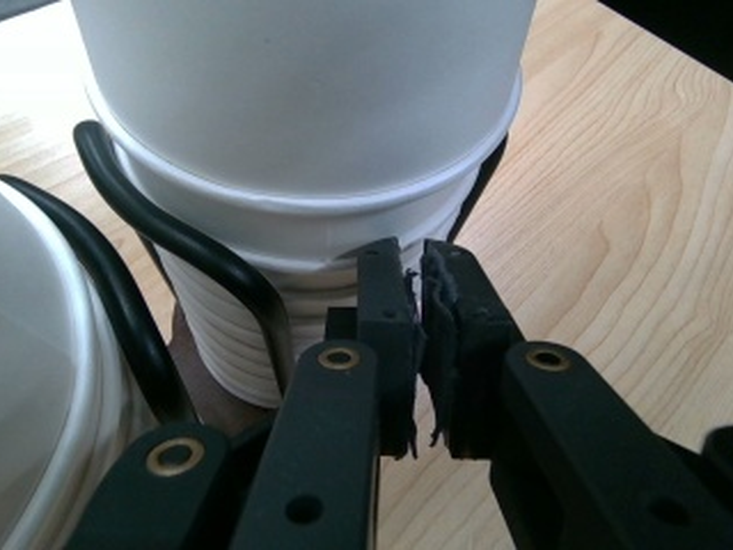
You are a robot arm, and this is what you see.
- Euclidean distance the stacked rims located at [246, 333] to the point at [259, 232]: 5 cm
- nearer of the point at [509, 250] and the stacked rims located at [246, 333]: the stacked rims located at [246, 333]
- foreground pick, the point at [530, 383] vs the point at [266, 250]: the point at [530, 383]
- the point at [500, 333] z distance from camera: 8 cm
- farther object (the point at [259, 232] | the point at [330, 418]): the point at [259, 232]
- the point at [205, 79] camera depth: 7 cm
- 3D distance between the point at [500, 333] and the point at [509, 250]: 19 cm
